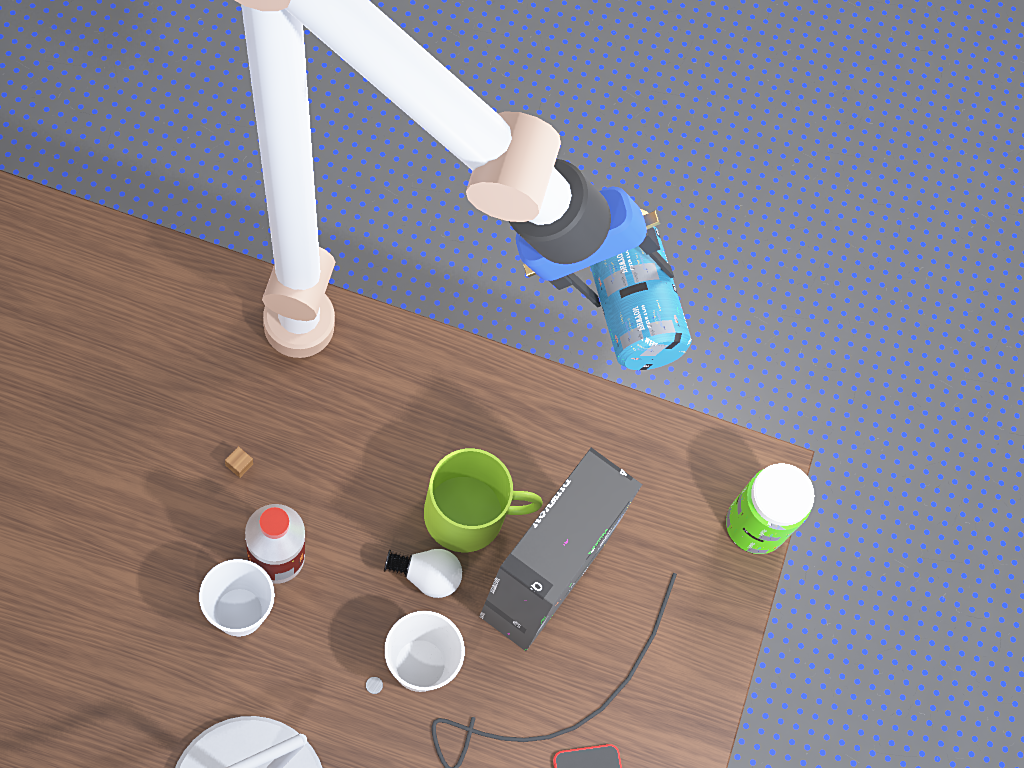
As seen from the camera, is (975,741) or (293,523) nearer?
(293,523)

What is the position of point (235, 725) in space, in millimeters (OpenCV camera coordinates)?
(-288, 356, 1851)

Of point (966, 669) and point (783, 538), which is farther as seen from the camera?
point (966, 669)

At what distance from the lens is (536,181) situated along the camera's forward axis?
1401 millimetres

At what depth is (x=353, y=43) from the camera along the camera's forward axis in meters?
1.352

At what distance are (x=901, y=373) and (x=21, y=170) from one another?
142.9cm

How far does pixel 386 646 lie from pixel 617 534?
308 millimetres

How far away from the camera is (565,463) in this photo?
2.009 meters

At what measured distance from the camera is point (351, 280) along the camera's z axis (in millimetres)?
2785

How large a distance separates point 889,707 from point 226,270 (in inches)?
48.69

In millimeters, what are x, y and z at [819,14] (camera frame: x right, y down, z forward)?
(528, -635, 3051)

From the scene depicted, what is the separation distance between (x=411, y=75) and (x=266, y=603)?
0.717 m

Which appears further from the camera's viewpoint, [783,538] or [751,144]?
[751,144]

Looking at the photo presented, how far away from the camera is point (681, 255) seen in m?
2.864

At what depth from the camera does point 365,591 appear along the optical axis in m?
1.933

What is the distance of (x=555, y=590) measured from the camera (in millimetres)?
1726

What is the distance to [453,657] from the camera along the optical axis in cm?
187.6
